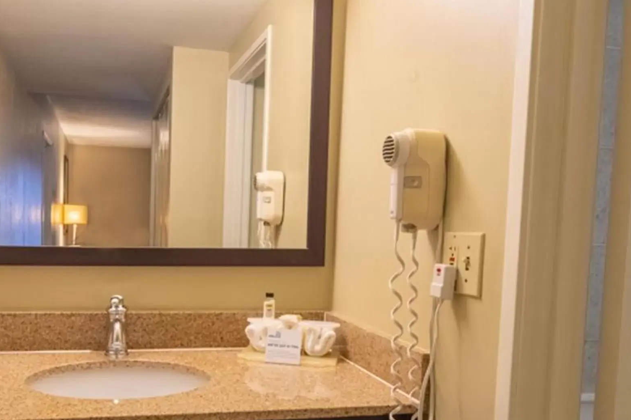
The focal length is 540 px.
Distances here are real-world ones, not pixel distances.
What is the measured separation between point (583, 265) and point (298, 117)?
2.99ft

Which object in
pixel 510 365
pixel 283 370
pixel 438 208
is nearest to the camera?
pixel 510 365

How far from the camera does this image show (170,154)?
58.9 inches

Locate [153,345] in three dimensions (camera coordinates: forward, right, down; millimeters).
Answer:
(1427, -451, 376)

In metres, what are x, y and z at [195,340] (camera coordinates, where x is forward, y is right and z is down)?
(1.47, -0.34, 0.37)

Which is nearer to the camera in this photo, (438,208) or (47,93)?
(438,208)

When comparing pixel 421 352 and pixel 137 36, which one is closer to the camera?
pixel 421 352

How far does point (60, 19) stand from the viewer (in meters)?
1.42

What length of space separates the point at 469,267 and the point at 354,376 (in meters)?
0.45

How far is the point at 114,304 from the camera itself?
1.34 m

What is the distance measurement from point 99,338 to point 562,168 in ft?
3.74

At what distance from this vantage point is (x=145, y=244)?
1455 mm

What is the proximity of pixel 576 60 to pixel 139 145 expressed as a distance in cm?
103

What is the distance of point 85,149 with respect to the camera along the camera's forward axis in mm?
1417

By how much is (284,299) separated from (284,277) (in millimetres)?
67

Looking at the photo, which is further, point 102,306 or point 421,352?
point 102,306

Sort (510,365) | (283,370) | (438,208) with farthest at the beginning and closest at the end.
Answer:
(283,370)
(438,208)
(510,365)

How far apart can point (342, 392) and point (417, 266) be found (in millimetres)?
314

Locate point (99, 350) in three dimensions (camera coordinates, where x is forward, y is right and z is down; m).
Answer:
(1.38, -0.59, 0.38)

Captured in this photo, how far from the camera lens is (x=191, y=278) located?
1507mm

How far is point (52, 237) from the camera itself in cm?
137

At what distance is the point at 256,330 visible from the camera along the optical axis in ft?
4.69

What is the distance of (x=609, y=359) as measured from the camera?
3.02ft
